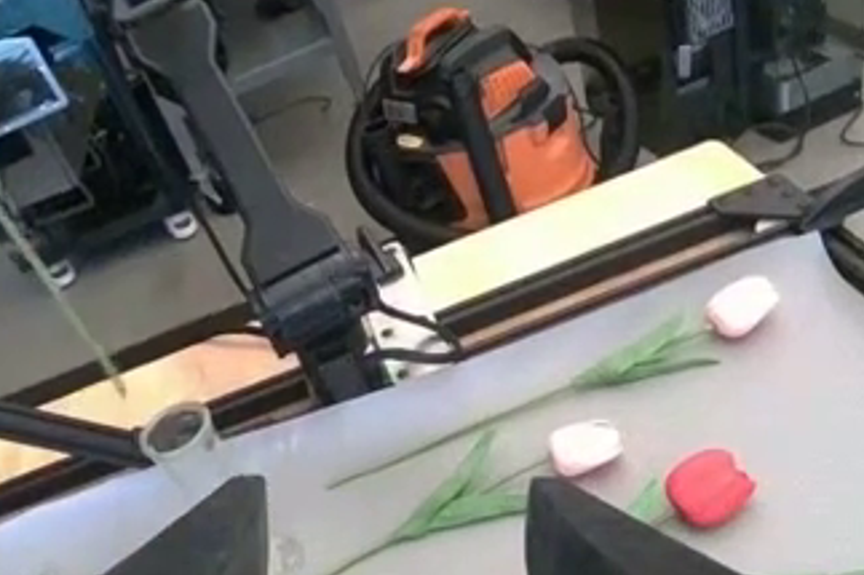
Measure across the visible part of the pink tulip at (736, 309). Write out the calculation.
Physical size ≈ 5.0 cm
Edge pixels: (714, 332), (765, 281)
Size in the image = √((765 - 714)² + (332 - 281)²) = 72 px
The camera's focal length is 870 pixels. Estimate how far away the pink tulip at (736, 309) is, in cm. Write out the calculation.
Depth = focal length × physical size / size in the image = 870 × 5.0 / 72 = 60.4 cm
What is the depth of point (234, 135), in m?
0.608
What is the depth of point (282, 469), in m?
0.656
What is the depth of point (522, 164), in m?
1.820
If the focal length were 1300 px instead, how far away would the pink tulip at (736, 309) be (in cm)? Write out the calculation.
Depth = focal length × physical size / size in the image = 1300 × 5.0 / 72 = 90.3 cm
